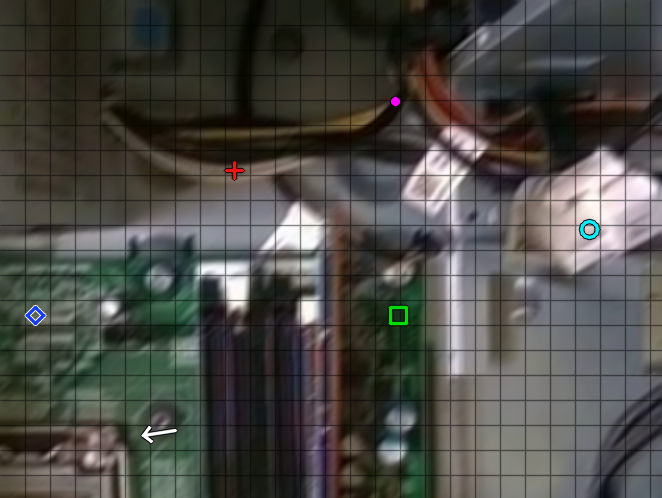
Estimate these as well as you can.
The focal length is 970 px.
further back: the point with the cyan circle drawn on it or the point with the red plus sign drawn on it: The point with the red plus sign drawn on it
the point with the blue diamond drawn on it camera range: 28.7 cm
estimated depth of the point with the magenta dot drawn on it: 28.6 cm
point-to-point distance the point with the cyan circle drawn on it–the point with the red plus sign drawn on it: 13.3 cm
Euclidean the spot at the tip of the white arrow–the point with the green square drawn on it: 8.6 cm
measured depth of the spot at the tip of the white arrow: 29.1 cm
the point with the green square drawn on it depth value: 29.8 cm
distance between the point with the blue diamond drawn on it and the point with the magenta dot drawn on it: 12.5 cm
